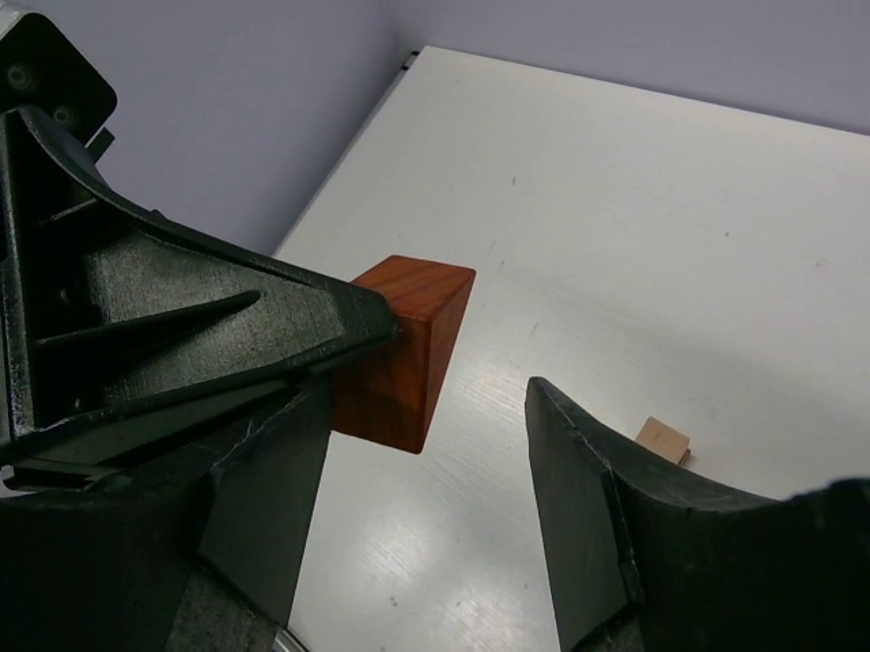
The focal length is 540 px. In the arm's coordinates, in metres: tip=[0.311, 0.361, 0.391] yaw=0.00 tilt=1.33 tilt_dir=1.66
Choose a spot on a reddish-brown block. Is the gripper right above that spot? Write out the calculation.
Reddish-brown block: pixel (388, 390)
Going straight down, the gripper lands at: (427, 389)
Offset right in the picture: about -0.008 m
Offset up in the picture: about -0.002 m
Picture right, in the arm's axes = (cos(yaw), sin(yaw)) = (cos(0.00), sin(0.00)) = (1.000, 0.000)
Picture up, in the arm's axes = (-sin(yaw), cos(yaw)) = (0.000, 1.000)
Move = offset right * picture right + offset up * picture up = -0.008 * (1.000, 0.000) + (-0.002) * (0.000, 1.000) = (-0.008, -0.002) m
Goal = tip + move = (0.311, 0.361) + (-0.008, -0.002) = (0.303, 0.359) m
Distance to move = sqrt((-0.008)^2 + (-0.002)^2) = 0.008 m
Lined up (within 0.02 m)? 0.008 < 0.02, so yes
